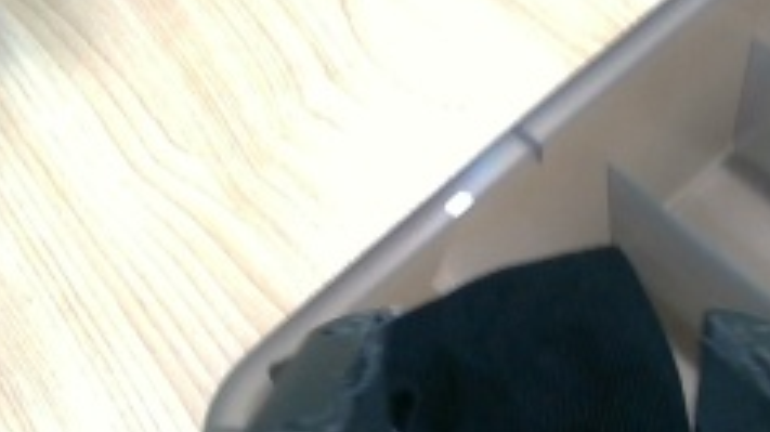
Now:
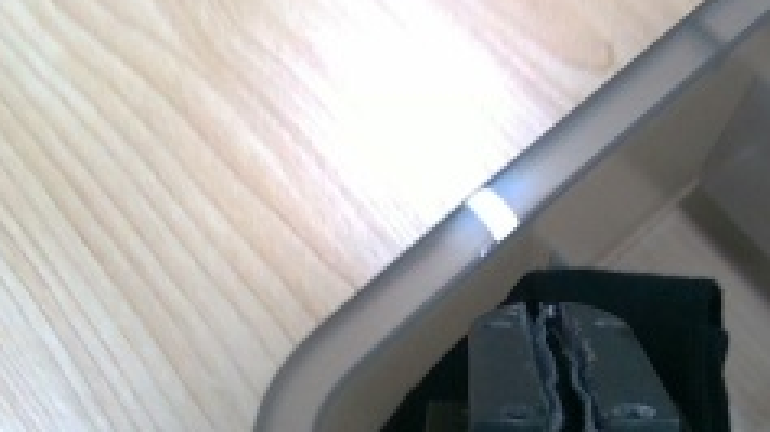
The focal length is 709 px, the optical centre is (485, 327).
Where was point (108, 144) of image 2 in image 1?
[163, 267]
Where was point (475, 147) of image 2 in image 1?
hidden
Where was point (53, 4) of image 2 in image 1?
[133, 173]
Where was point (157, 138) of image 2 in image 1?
[197, 259]
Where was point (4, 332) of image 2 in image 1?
[81, 408]
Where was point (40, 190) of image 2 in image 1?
[114, 303]
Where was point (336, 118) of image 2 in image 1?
[326, 234]
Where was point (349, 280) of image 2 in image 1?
hidden
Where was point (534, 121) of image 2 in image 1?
hidden
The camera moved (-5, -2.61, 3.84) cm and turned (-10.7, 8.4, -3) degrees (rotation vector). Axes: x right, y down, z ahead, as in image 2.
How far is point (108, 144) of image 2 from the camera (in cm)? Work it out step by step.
In image 1: (163, 267)
Lens distortion: small
Corrected for the turn = (163, 267) rotated by (10.7, -8.4, 3) degrees = (19, 96)
Disparity in x = 19 − 108 = -89 px
Pixels from centre = 19 − 485 = -466 px
Depth = (focal length × move right − pixels from centre × move ahead) ÷ disparity = (709 × (-5) − (-466) × 3.84) ÷ (-89) = (-3545 − (-1789.44)) ÷ (-89) = -1755.56 ÷ (-89) = 19.7 cm
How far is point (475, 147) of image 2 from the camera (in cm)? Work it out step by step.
In image 1: hidden, so can't triangulate
Estimated depth ≈ 19.9 cm
